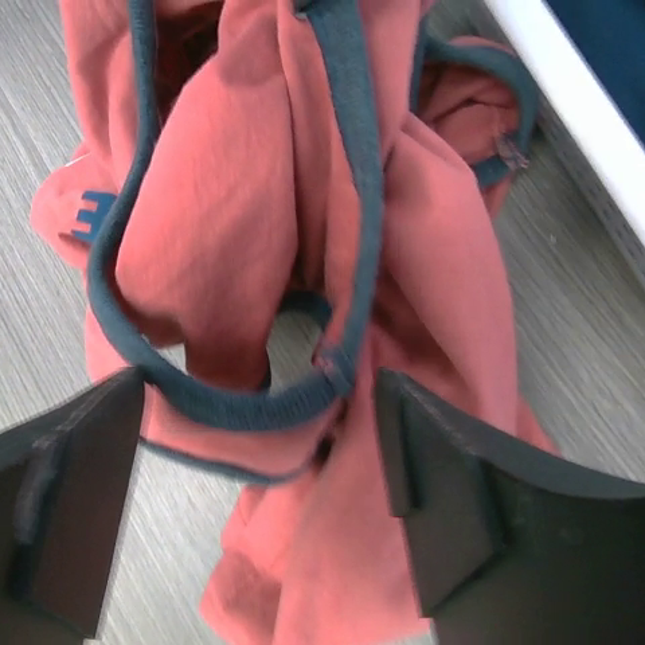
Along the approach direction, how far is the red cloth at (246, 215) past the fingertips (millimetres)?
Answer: roughly 28 mm
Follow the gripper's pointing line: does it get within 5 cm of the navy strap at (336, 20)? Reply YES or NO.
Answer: NO
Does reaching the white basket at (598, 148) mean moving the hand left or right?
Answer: right
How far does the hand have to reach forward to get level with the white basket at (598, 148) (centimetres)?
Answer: roughly 5.9 cm
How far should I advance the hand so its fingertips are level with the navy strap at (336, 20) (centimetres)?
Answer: roughly 5.5 cm
